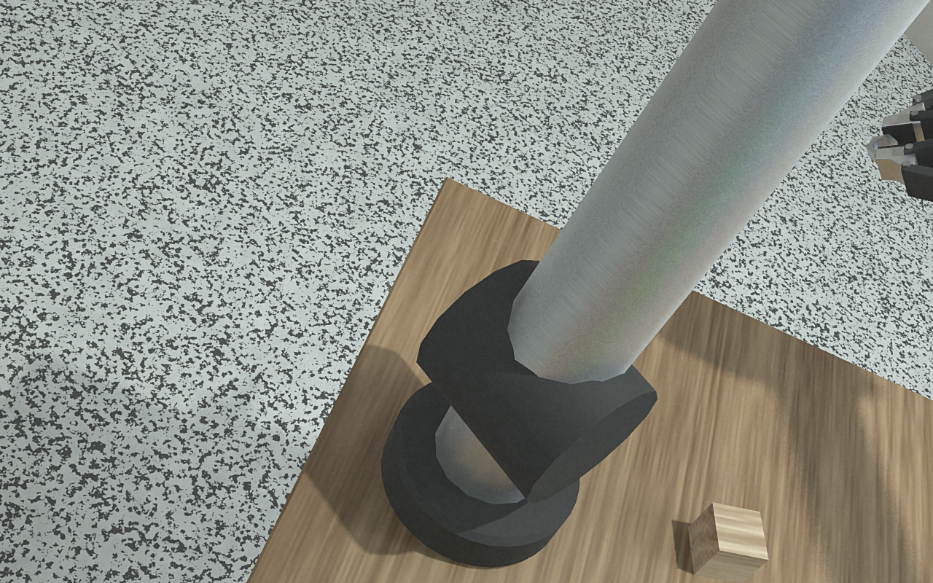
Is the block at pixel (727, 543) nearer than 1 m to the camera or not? Yes
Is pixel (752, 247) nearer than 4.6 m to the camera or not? Yes
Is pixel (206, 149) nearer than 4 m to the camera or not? Yes
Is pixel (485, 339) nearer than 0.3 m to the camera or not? No
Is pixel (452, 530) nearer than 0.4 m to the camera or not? No
